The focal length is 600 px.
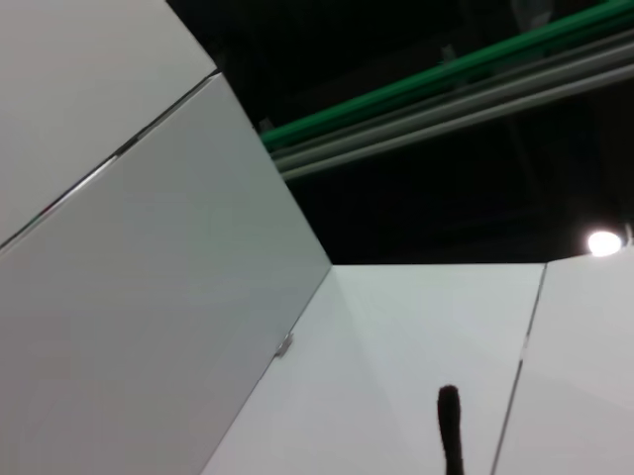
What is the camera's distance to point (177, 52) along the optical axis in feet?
2.873

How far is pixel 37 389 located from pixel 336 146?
1.790 meters

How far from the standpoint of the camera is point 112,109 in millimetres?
785

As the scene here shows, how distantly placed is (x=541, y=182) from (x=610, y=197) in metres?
0.264

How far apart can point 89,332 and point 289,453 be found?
12.05 inches

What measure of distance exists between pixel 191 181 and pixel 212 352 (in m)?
0.251

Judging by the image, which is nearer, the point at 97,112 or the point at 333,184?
the point at 97,112

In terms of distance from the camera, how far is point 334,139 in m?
2.420

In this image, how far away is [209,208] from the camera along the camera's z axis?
893mm

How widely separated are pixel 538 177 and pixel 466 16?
70.6cm

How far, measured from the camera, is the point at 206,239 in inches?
34.79

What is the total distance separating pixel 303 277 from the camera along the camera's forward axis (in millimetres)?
1048

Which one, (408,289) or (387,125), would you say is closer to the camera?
(408,289)

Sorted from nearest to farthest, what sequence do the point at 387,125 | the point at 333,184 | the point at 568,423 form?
the point at 568,423 < the point at 387,125 < the point at 333,184

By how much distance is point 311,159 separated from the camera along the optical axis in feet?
8.123

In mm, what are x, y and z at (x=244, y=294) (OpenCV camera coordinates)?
(-123, 86, 933)

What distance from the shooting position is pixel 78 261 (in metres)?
0.732

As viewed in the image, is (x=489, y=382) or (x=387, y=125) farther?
(x=387, y=125)

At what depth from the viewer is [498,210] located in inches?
103.12

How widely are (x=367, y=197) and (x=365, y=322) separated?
192.1cm

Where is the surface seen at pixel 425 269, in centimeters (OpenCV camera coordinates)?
(17.3, 5.1, 101.5)

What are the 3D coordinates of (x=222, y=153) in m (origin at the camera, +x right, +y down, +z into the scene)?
(-0.155, -0.131, 0.920)

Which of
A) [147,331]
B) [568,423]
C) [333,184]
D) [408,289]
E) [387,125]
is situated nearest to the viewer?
[568,423]
